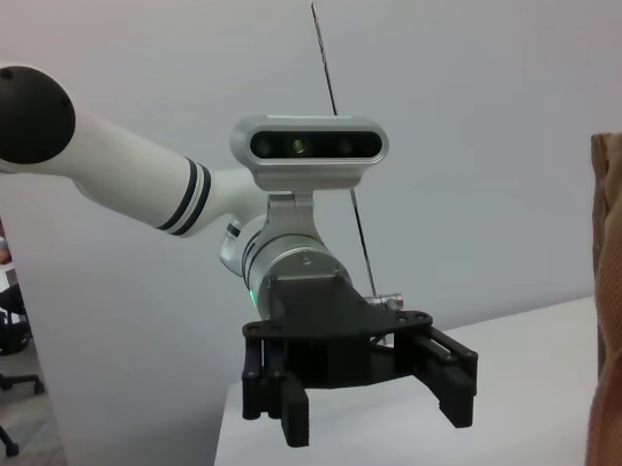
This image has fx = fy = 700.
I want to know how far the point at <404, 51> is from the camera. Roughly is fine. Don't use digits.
eight hundred fifty-three millimetres
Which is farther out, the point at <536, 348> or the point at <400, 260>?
the point at <400, 260>
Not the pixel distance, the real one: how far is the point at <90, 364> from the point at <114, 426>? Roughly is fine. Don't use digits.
eighty-one millimetres
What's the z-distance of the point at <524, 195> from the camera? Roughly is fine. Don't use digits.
eight hundred eighty-eight millimetres
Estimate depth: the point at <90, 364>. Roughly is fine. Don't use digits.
eight hundred forty-five millimetres
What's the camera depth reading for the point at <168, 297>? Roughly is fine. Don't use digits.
eight hundred forty-six millimetres
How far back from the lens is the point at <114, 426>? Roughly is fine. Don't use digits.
eight hundred fifty-five millimetres
